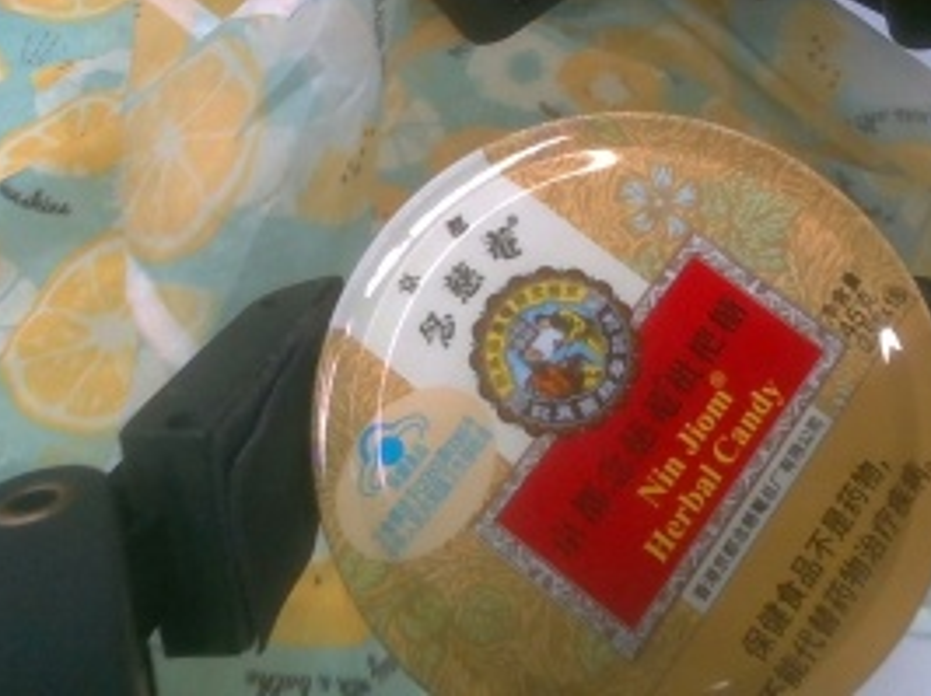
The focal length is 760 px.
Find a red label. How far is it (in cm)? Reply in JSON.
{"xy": [614, 501], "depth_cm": 7.4}
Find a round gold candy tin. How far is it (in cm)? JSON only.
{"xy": [635, 428], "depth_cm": 7.5}
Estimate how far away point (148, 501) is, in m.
0.06
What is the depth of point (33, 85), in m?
0.27
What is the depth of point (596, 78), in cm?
20.5
